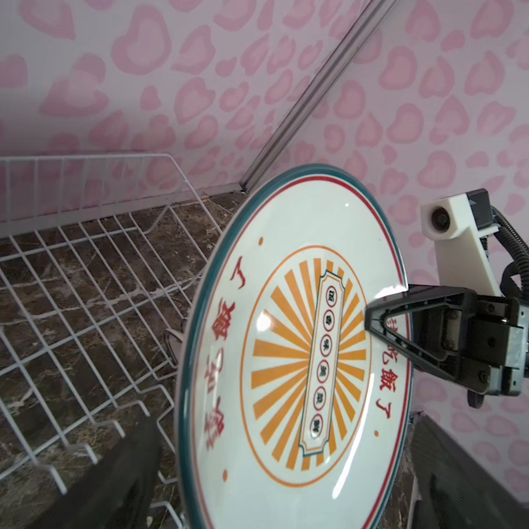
In which direction and by how much should the end effector translate sideways to align with the round plate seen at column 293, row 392?
4 millimetres to the right
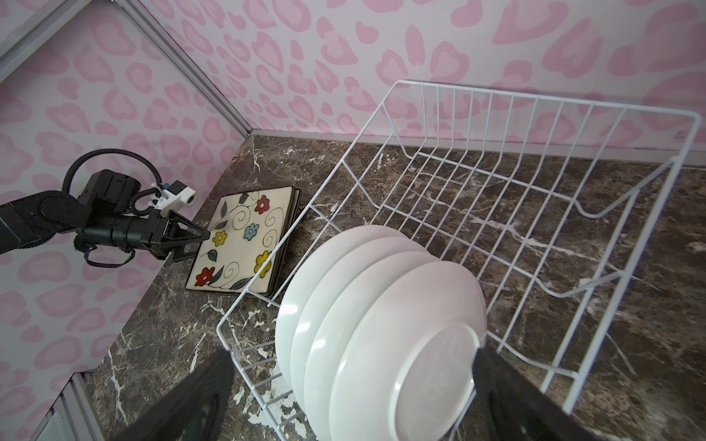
In which direction and by how much should the end effector translate sideways to align with the round plate seen at column 378, row 248?
A) 24 millimetres to the left
B) 24 millimetres to the right
B)
